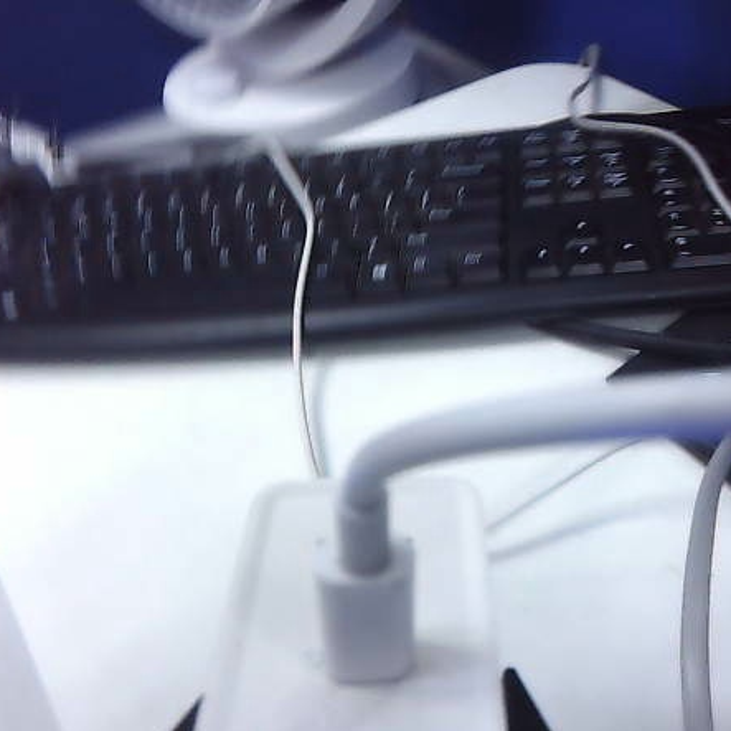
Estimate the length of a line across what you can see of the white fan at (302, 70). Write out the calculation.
True size ≈ 19.8 cm
Edge pixels: (172, 70), (415, 70)
Size in the image = 415 − 172 = 243 px
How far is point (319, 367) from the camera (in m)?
0.352
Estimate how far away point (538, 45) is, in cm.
57.7
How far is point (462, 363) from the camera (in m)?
0.341
